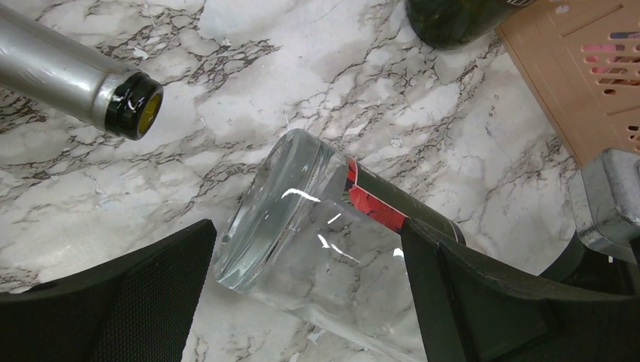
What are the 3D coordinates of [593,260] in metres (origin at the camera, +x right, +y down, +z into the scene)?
(0.145, 0.041, 0.173)

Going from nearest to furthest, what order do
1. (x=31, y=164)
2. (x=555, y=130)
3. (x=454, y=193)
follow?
1. (x=31, y=164)
2. (x=454, y=193)
3. (x=555, y=130)

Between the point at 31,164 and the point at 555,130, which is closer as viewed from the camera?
the point at 31,164

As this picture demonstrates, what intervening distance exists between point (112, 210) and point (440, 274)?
0.621ft

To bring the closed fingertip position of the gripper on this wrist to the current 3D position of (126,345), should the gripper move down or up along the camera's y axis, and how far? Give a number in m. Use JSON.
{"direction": "down", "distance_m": 0.021}

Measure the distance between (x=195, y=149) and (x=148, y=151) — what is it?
0.028 m

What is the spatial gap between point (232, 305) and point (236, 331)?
0.058 feet

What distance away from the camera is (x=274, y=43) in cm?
23.9

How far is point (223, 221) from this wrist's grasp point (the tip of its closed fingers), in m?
0.090

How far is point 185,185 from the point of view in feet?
0.692

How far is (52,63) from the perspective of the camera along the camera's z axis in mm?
118

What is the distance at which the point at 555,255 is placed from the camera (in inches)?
12.38

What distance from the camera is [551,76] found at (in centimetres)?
29.9

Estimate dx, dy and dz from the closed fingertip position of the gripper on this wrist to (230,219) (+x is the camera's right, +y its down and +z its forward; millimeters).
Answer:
(-54, 4, 69)

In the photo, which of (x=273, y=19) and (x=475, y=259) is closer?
(x=475, y=259)

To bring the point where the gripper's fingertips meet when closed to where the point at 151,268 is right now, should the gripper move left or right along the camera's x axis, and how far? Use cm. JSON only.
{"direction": "left", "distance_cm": 4.1}

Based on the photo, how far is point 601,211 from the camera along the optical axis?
13.4 cm

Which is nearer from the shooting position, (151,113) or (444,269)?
(444,269)

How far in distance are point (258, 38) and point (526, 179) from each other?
0.890 feet

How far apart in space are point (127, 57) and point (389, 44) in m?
0.194

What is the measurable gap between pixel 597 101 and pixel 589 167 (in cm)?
19.5

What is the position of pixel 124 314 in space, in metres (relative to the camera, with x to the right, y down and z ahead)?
(-0.048, 0.032, 0.079)

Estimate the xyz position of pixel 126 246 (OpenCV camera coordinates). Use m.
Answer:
(-0.120, 0.037, 0.197)

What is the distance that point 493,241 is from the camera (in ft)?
0.952

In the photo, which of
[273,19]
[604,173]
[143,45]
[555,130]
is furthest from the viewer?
[555,130]

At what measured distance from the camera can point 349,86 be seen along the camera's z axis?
256 mm

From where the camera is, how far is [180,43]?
21.7cm
